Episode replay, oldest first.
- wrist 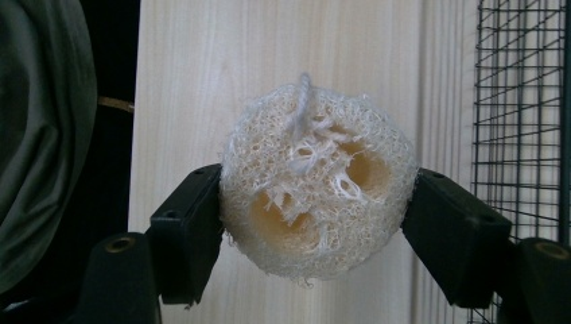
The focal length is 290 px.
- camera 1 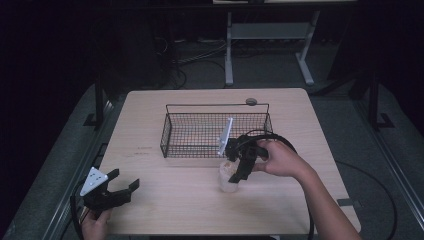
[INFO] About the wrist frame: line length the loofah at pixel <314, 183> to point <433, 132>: 16.4 cm
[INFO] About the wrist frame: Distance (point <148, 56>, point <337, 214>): 21.3 cm
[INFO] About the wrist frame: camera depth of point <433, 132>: 20.2 cm
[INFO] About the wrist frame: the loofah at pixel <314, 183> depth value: 7.1 cm
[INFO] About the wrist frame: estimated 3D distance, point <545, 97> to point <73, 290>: 46.5 cm
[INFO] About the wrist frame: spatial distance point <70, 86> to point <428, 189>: 35.5 cm
